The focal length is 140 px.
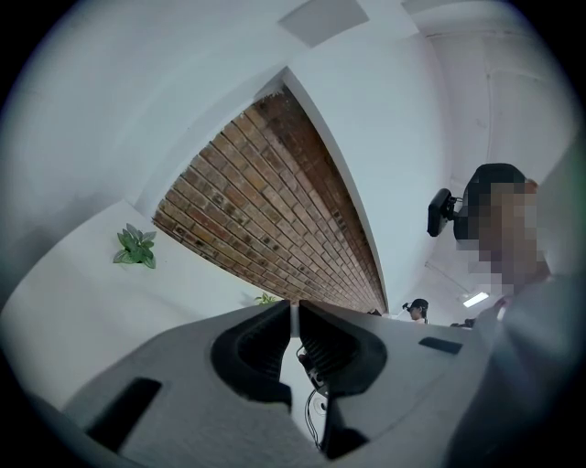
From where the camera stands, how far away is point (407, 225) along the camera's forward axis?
1.043 m

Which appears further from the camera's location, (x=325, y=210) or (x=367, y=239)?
(x=367, y=239)

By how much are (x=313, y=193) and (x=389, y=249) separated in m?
0.922

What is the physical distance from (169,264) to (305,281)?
89.9cm

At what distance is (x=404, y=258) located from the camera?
1.423m

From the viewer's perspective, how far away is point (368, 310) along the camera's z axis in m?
2.434

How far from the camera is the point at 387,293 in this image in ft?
6.211

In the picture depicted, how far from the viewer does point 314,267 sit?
3.269ft

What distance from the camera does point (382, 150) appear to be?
0.556m

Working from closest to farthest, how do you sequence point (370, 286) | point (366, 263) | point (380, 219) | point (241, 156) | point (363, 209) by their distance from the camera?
point (241, 156) → point (363, 209) → point (380, 219) → point (366, 263) → point (370, 286)

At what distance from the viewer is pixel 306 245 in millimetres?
861

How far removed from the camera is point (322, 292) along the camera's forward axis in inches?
48.21

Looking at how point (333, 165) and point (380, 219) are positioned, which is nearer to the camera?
point (333, 165)

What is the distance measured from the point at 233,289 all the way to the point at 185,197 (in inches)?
16.41

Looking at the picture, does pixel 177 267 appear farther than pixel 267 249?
No

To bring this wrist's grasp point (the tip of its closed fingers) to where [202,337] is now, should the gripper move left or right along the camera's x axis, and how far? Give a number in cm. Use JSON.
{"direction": "left", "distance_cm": 5.0}

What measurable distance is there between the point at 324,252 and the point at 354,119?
31.50 inches

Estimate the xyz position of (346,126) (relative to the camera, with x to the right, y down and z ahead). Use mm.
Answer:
(211, -424, 446)

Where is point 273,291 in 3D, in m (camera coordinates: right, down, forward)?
(-0.142, 0.415, 0.946)

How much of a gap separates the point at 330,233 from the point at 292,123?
0.667 m

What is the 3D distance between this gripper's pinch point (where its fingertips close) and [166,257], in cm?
39.4

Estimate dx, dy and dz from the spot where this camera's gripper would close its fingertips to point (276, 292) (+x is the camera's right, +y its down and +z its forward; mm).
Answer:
(-127, 387, 862)

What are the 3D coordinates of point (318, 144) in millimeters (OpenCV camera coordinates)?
(120, -426, 590)

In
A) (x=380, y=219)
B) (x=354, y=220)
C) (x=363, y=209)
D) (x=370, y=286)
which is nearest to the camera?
(x=363, y=209)

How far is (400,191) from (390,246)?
524 mm

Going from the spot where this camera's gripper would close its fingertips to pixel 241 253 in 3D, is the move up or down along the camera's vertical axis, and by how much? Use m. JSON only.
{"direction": "down", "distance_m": 0.054}

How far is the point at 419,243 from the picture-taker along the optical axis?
1.483 meters
